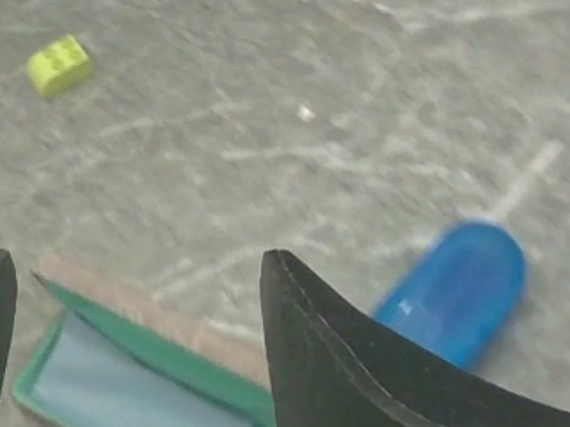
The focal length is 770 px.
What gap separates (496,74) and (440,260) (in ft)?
0.587

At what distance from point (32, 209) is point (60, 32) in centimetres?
17.3

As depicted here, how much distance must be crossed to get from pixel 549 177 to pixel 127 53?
0.327 metres

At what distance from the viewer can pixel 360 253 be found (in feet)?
1.702

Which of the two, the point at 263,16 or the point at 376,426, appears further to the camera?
the point at 263,16

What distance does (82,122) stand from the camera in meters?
0.579

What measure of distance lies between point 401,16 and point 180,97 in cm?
18.5

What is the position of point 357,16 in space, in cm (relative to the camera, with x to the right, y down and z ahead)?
(5.5, -15.7, 61.8)

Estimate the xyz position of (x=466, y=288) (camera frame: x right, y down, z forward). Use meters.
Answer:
(0.101, 0.042, 0.466)

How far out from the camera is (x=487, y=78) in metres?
0.582

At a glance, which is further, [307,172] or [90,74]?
[90,74]

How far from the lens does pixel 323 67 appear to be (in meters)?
0.594

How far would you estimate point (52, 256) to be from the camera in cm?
43.1

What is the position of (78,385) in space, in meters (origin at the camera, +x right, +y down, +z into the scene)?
(-0.131, 0.108, 0.475)

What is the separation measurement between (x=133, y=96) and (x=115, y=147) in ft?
0.161

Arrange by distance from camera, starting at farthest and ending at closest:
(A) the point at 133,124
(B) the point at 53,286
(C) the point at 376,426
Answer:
(A) the point at 133,124
(B) the point at 53,286
(C) the point at 376,426

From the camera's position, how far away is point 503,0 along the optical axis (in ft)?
2.027

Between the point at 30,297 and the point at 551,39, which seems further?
the point at 551,39

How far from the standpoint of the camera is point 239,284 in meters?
0.510

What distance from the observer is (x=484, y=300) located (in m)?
0.461

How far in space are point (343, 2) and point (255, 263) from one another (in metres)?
0.241

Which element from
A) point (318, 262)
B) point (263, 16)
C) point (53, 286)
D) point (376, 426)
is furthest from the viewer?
point (263, 16)

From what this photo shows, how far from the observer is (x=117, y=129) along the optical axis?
575 mm
